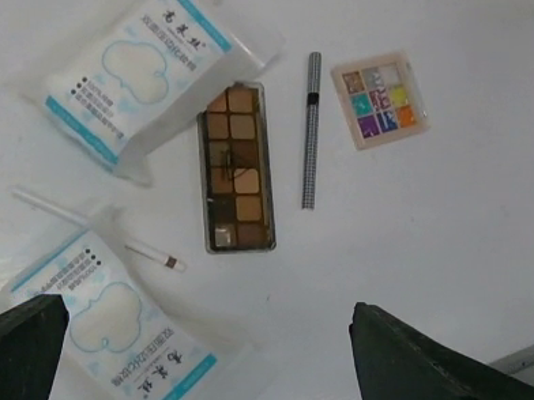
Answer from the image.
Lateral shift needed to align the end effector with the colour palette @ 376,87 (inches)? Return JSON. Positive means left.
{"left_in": -5.1}
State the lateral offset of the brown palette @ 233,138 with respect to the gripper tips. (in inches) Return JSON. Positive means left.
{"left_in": -0.4}
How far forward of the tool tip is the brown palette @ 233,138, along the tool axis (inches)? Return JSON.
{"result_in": 9.5}
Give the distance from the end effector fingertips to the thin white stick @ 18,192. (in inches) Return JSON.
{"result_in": 9.9}
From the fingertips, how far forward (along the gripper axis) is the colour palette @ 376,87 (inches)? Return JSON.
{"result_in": 12.3}
